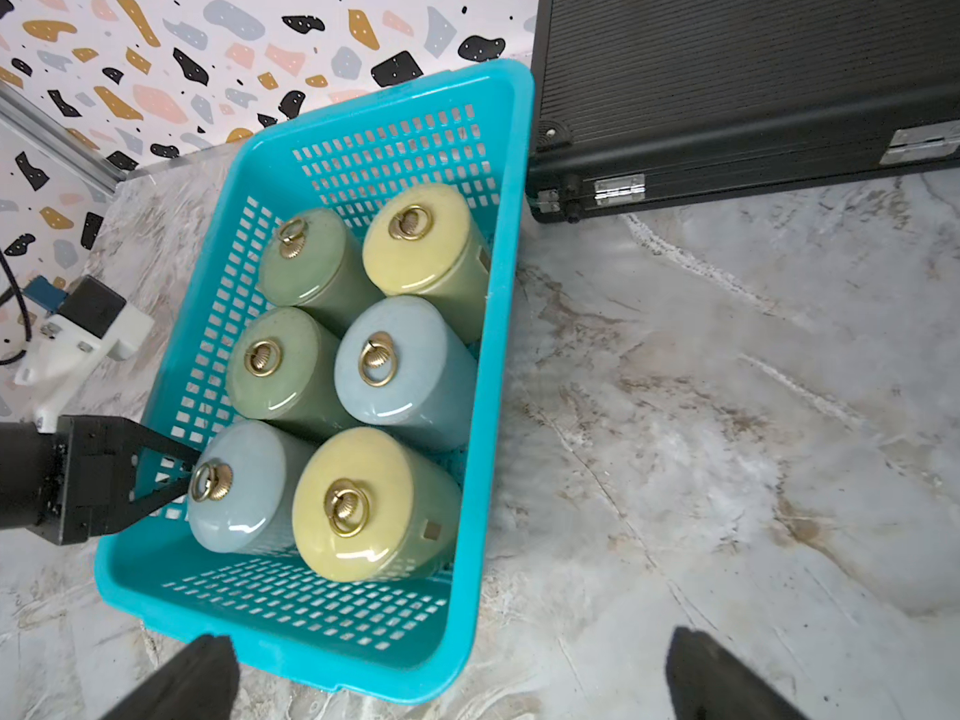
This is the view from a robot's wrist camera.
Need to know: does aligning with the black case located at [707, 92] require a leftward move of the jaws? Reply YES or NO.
NO
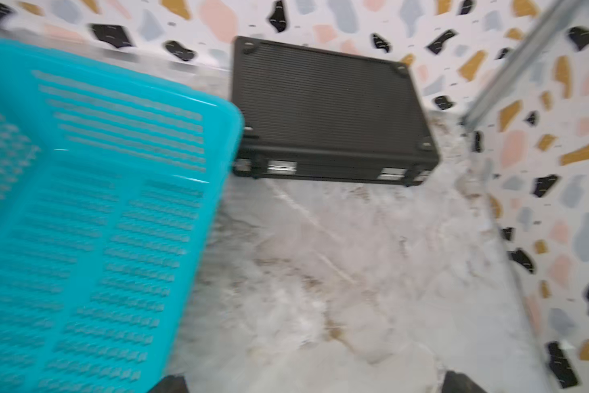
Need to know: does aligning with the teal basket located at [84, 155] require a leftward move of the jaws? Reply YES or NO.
YES
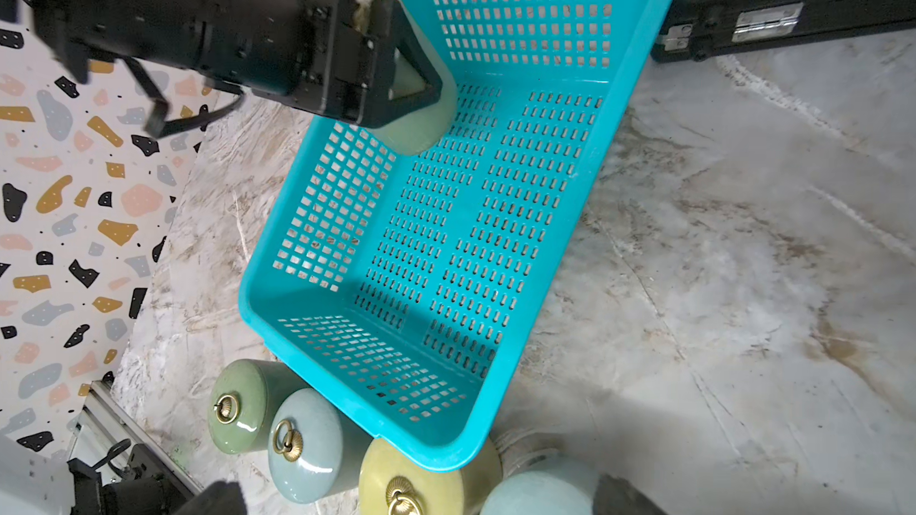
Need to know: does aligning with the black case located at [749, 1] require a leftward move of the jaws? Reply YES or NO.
NO
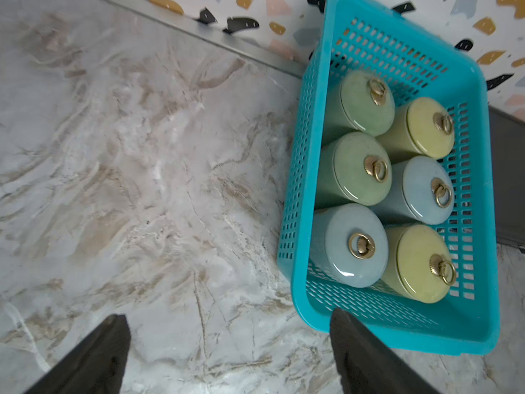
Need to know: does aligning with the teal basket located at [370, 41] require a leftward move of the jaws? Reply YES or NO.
NO
